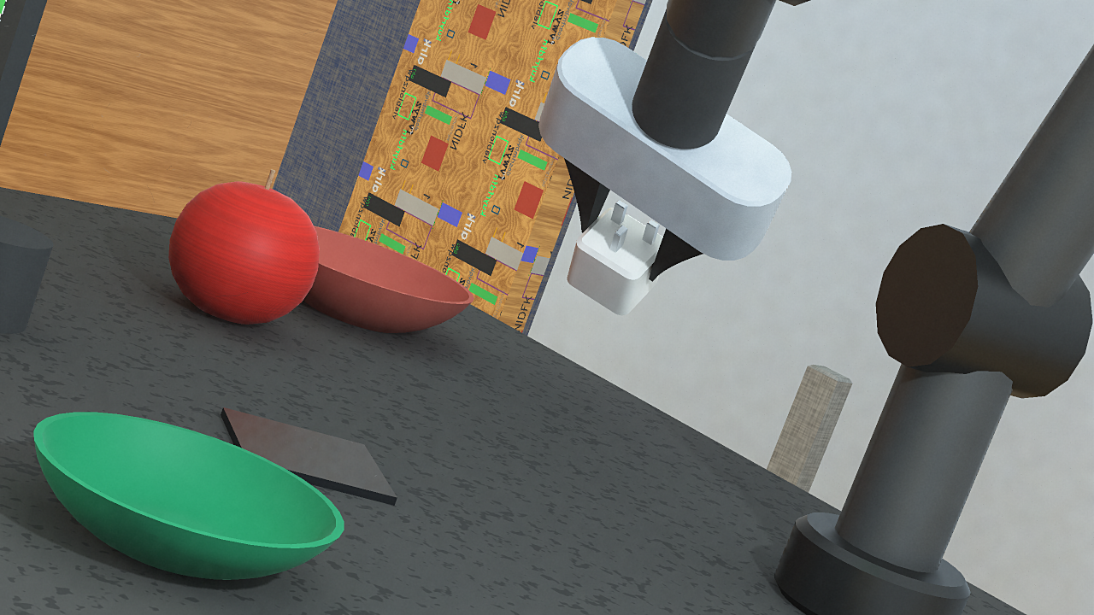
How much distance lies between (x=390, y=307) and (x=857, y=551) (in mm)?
330

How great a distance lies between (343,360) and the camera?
3.522 feet

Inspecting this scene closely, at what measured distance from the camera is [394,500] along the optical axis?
33.78 inches

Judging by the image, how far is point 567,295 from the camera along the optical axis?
17.495ft

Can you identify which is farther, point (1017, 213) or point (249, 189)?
point (249, 189)

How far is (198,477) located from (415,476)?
171 millimetres

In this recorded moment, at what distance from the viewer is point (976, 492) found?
13.504 ft

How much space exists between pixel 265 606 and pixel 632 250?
52.3 centimetres

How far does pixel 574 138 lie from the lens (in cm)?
111.6

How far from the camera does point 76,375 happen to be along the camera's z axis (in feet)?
2.871

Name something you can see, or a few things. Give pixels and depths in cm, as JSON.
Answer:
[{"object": "plug", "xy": [615, 260], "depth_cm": 117.3}]

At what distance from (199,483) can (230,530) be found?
25 millimetres

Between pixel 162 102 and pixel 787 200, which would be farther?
pixel 787 200

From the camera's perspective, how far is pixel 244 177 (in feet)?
4.880

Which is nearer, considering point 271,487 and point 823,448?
point 271,487

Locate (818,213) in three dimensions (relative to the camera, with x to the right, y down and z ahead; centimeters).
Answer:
(60.9, -21.0, 463.9)

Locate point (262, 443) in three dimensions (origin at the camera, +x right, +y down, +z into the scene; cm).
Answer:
(-11.9, 5.7, 86.3)

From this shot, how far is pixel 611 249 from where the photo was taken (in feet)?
3.859
